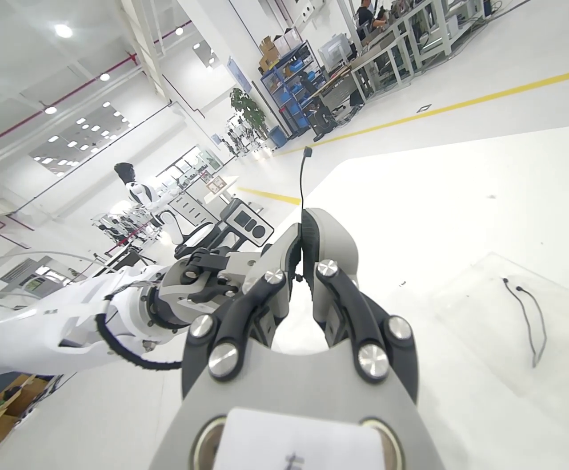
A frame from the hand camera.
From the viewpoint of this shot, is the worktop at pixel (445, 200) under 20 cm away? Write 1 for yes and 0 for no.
0
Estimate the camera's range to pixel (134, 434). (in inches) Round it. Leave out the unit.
52
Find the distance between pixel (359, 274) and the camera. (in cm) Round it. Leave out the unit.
37
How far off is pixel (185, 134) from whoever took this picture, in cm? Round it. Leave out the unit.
575
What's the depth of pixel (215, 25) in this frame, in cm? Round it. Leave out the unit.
371
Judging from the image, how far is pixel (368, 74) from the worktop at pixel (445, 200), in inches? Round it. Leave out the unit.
170
